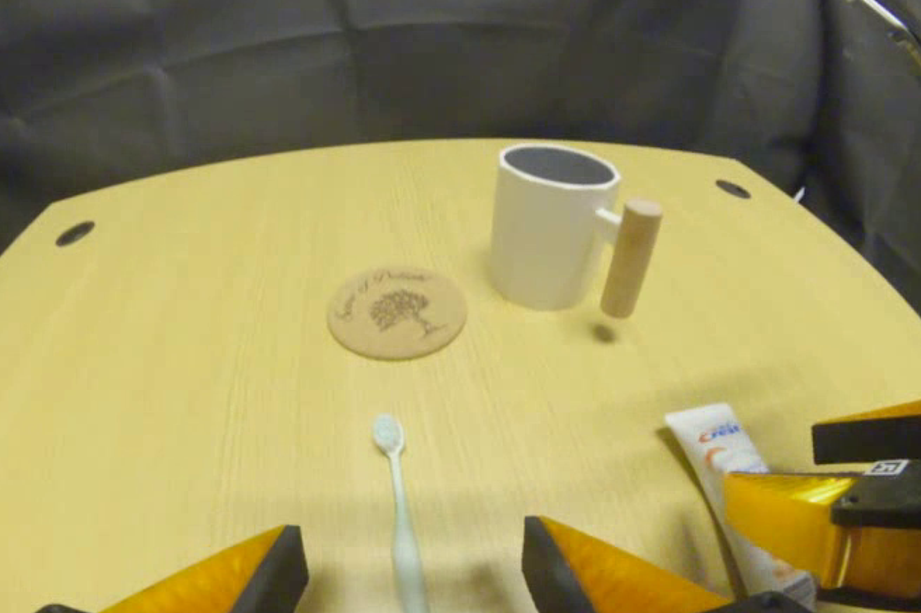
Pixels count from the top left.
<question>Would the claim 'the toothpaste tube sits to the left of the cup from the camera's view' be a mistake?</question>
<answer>yes</answer>
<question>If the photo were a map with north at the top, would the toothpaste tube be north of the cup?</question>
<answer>no</answer>
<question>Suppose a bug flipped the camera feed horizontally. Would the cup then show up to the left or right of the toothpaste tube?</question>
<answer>right</answer>
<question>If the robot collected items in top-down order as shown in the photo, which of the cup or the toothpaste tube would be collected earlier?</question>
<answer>the cup</answer>
